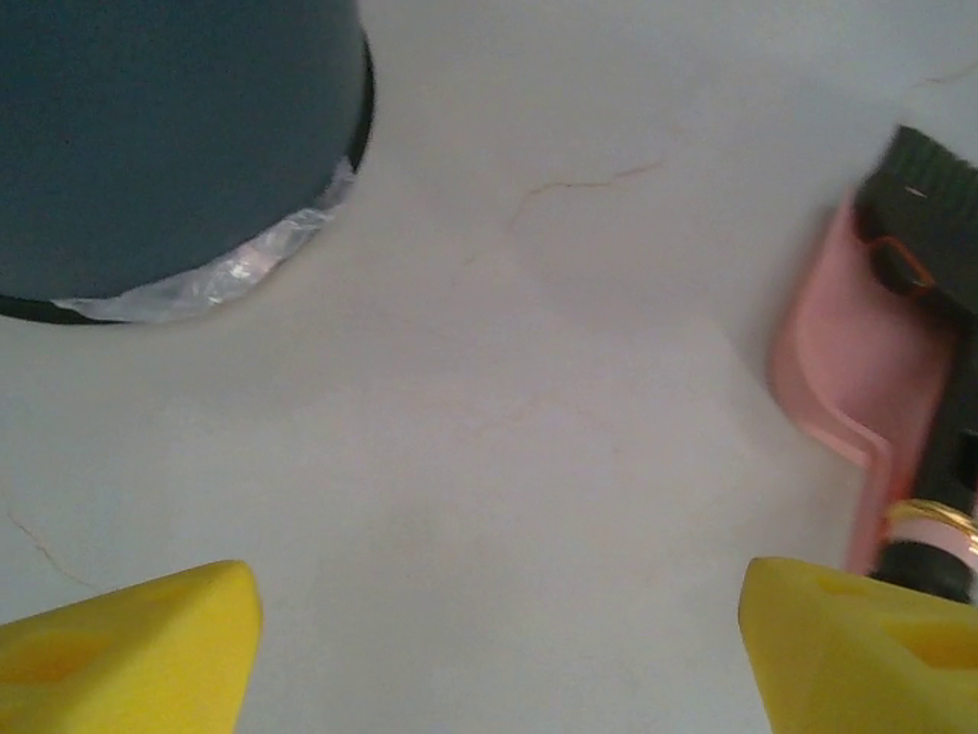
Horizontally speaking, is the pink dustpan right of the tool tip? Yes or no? Yes.
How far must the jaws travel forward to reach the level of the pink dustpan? Looks like 19.4cm.
